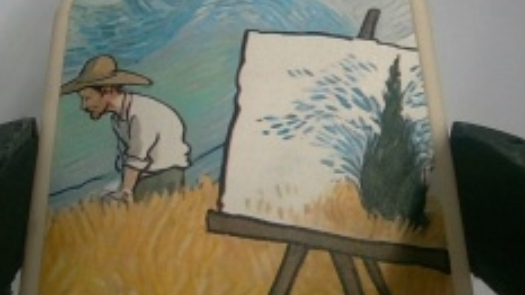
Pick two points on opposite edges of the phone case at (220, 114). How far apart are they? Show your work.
Real size ≈ 7.0 cm
Endpoints: (43, 114), (442, 114)
Size in pixels = 442 − 43 = 399 px
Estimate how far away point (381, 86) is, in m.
0.086
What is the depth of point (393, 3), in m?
0.093
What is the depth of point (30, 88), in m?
0.215
